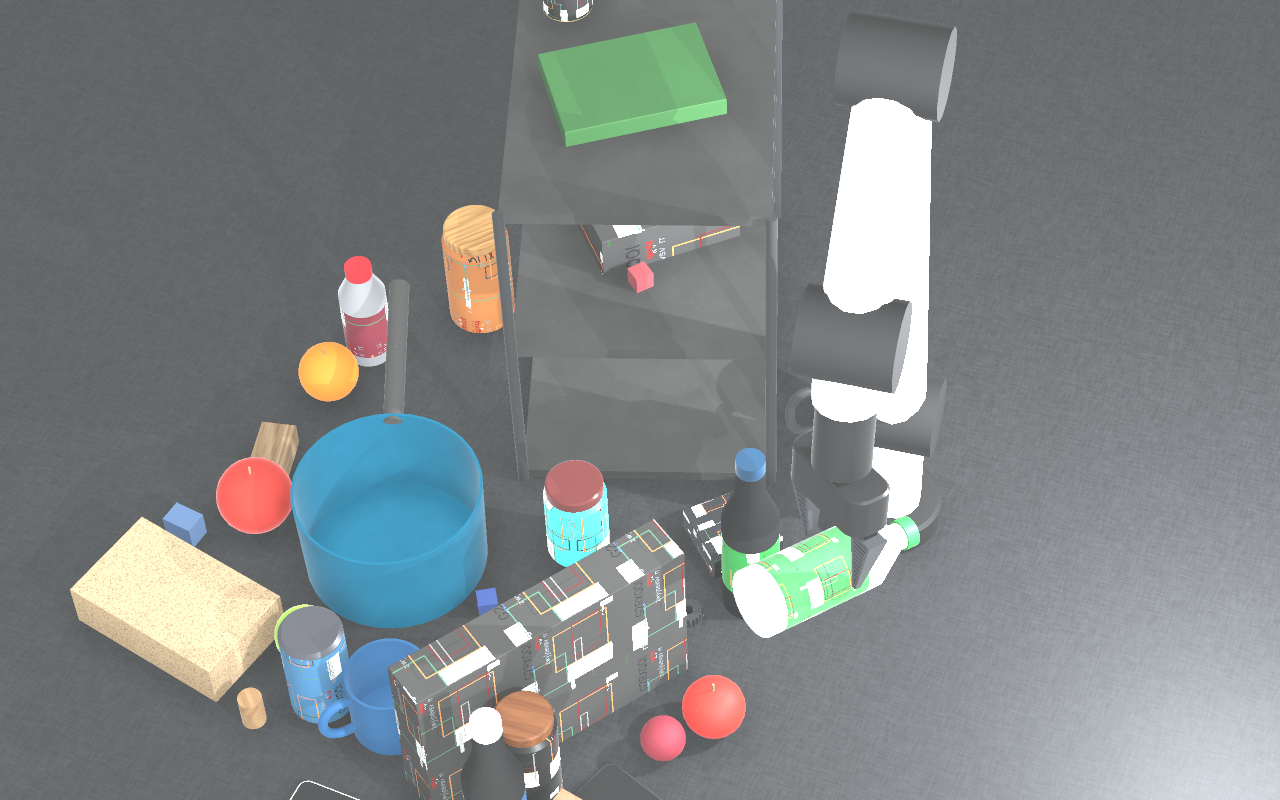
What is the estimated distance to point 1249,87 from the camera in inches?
140.65

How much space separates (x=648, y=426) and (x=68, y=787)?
73.5 centimetres

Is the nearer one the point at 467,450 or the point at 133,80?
the point at 467,450

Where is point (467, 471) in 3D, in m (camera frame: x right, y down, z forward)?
(-0.183, 0.076, 3.140)

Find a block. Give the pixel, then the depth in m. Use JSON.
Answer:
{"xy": [185, 524], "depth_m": 3.158}

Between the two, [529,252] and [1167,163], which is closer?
[529,252]

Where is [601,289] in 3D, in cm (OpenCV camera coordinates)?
(-4.0, -11.6, 310.7)

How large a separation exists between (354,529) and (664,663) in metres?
0.390

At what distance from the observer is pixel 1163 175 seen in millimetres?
3483

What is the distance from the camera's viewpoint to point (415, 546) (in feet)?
10.376

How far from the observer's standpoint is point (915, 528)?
279.6 centimetres

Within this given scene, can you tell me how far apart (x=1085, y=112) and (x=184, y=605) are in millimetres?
1250

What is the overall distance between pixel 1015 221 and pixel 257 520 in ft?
3.134

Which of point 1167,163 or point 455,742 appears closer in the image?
point 455,742

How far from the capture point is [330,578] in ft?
10.048

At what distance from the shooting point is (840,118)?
3560 mm

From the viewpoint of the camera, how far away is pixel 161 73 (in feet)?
11.966

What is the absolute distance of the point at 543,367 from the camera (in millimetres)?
3306

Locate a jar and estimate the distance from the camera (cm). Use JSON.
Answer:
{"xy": [473, 269], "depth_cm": 326.9}
